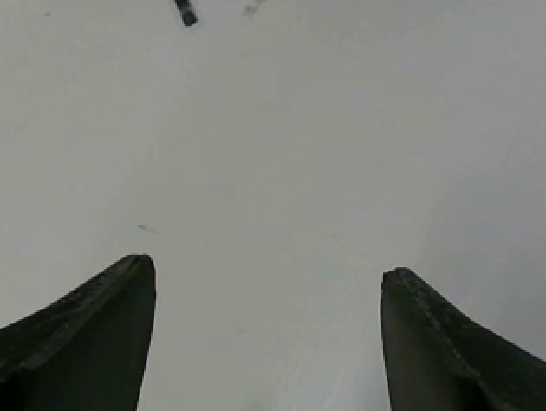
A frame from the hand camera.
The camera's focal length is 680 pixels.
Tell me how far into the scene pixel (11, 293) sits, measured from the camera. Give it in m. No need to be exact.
0.46m
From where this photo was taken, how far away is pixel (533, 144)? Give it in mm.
388mm
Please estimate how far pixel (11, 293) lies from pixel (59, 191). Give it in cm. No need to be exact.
8cm
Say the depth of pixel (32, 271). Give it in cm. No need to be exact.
46cm
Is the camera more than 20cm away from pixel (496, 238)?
Yes
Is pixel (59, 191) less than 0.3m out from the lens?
No
